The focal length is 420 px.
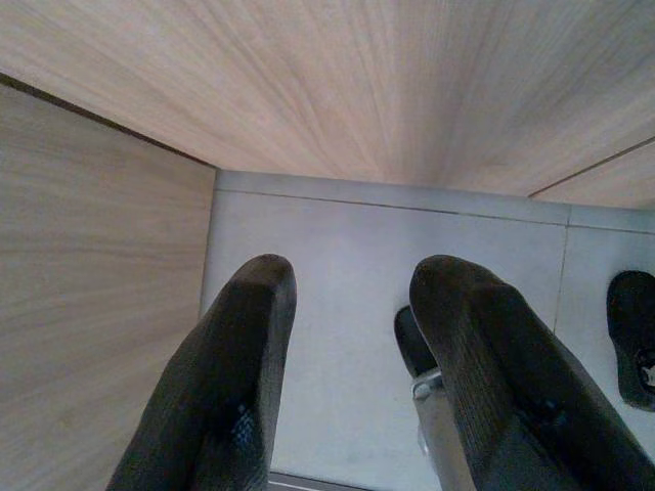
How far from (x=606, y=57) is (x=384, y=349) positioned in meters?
0.57

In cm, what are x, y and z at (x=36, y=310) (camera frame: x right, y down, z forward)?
(-28.3, 6.5, 39.6)

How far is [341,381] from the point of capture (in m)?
0.69

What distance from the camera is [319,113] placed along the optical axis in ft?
1.02

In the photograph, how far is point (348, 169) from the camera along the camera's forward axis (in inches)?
21.89

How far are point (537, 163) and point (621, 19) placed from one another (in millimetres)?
252

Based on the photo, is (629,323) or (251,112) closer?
(251,112)

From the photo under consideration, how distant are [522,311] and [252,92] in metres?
0.26

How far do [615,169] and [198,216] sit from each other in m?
0.57

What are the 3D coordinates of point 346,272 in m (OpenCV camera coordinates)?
(0.027, 0.049, 0.691)

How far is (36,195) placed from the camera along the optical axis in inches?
14.98

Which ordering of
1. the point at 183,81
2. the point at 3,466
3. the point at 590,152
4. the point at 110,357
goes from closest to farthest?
1. the point at 183,81
2. the point at 590,152
3. the point at 3,466
4. the point at 110,357

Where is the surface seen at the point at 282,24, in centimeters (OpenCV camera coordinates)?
(-2.1, -9.8, 18.5)

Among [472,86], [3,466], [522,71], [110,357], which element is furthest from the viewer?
[110,357]

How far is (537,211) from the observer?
25.20 inches

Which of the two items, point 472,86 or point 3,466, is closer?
point 472,86

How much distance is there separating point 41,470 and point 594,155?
605 millimetres

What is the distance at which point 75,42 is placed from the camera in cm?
23.5

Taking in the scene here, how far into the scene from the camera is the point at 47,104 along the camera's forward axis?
378 mm

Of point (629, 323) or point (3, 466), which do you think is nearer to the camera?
point (3, 466)

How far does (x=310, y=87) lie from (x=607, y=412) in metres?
0.24

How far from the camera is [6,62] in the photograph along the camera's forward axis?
289 mm

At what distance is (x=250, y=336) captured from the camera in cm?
6.6
